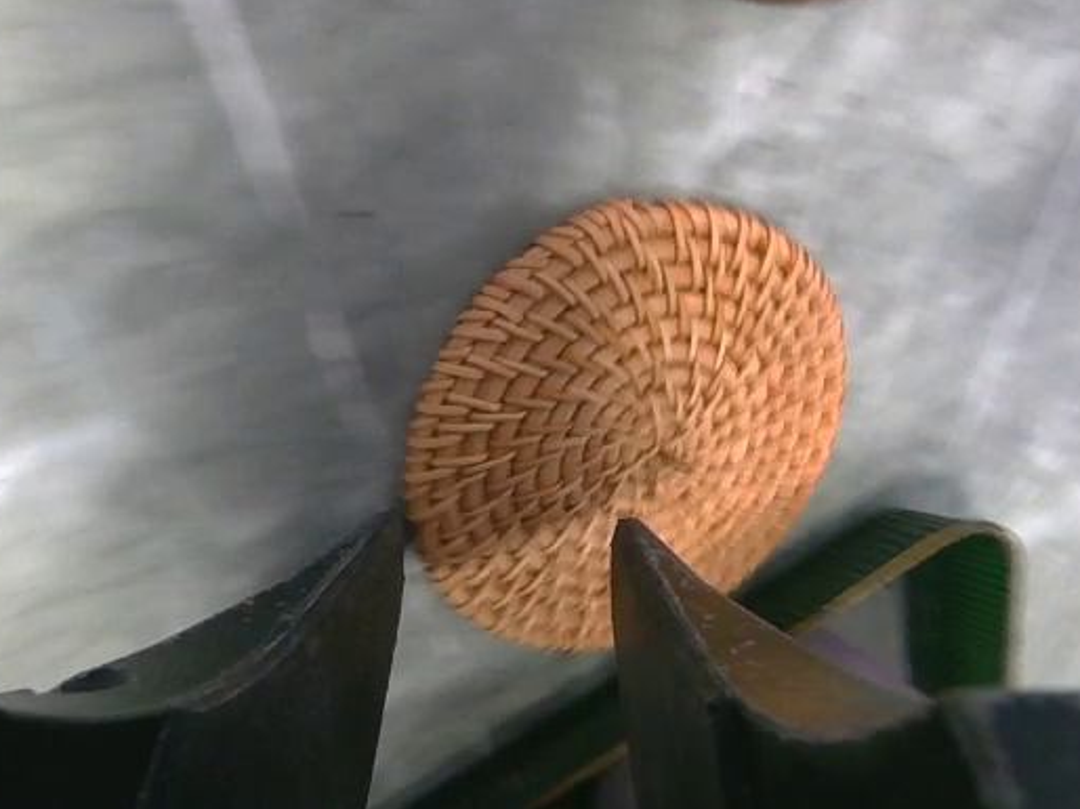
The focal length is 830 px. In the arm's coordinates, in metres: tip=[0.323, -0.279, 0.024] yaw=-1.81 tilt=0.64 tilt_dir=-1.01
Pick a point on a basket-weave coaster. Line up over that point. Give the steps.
Basket-weave coaster: at (646, 370)
Going straight down, the gripper lands at: (488, 513)
Gap right in the picture ≈ 0.032 m
Gap up in the picture ≈ 0.024 m
Picture right, in the arm's axes = (cos(yaw), sin(yaw)) = (cos(-1.81), sin(-1.81)) = (-0.237, -0.972)
Picture up, in the arm's axes = (-sin(yaw), cos(yaw)) = (0.972, -0.237)
Move = gap right * picture right + gap up * picture up = 0.032 * (-0.237, -0.972) + 0.024 * (0.972, -0.237) = (0.016, -0.037) m
New position = tip + move = (0.323, -0.279) + (0.016, -0.037) = (0.339, -0.316) m
Length of the move = sqrt(0.016^2 + (-0.037)^2) = 0.040 m
Lined up before the move (within 0.02 m)? 0.040 >= 0.02, so no
